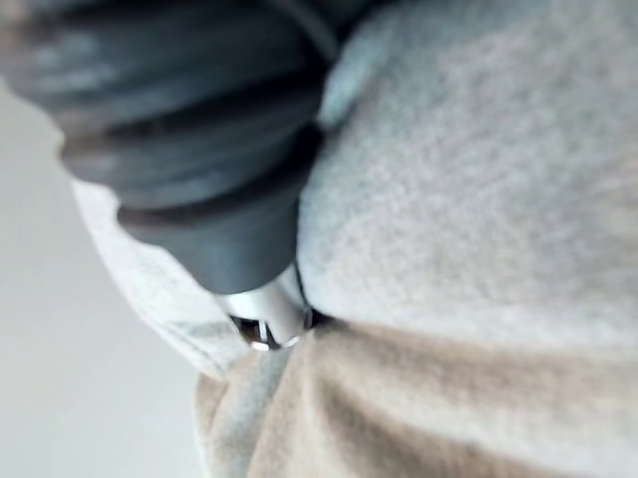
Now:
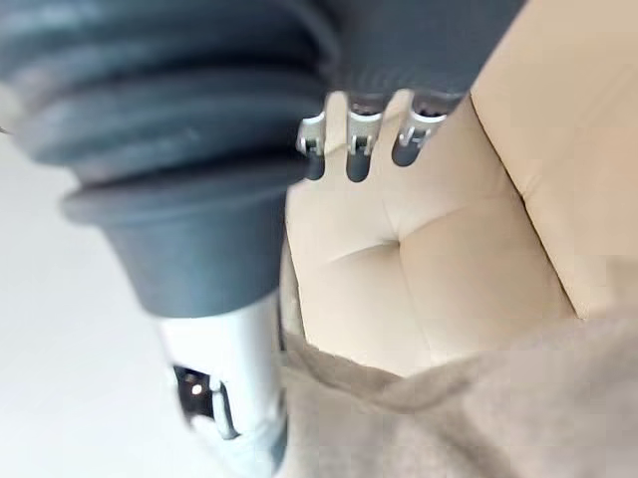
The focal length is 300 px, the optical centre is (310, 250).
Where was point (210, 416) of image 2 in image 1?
moved
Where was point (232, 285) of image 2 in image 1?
moved
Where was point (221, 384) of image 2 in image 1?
moved
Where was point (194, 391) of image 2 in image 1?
moved
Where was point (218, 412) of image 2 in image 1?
moved
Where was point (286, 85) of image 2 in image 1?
on the gripper
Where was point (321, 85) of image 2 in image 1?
on the gripper
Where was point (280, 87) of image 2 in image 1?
on the gripper
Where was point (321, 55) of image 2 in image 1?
on the gripper
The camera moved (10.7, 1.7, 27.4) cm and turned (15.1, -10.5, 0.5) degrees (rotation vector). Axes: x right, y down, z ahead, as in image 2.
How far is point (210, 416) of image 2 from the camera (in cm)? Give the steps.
Match in image 1: it moved, so can't triangulate
Depth ~ 7.3 cm
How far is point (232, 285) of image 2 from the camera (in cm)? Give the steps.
Match in image 1: it moved, so can't triangulate
Depth ~ 6.4 cm
